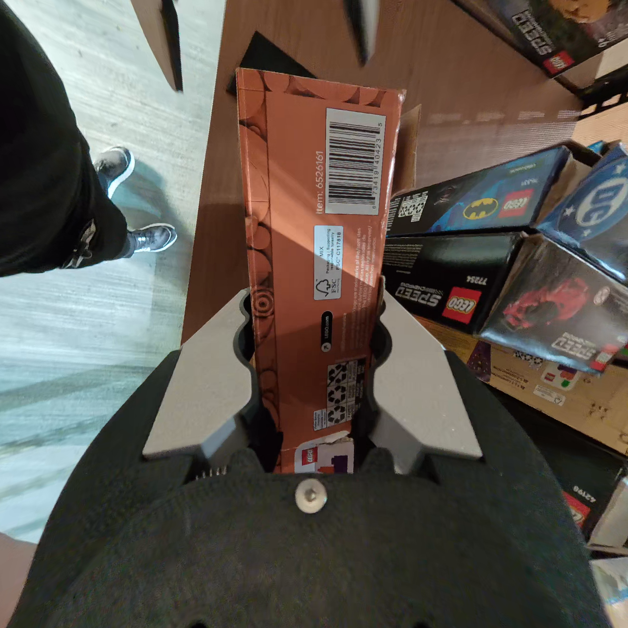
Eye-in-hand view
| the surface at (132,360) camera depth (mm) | 1384 |
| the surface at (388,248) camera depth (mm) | 243 |
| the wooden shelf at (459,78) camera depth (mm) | 390 |
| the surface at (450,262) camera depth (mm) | 174 |
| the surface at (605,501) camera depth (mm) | 245 |
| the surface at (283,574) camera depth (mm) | 40 |
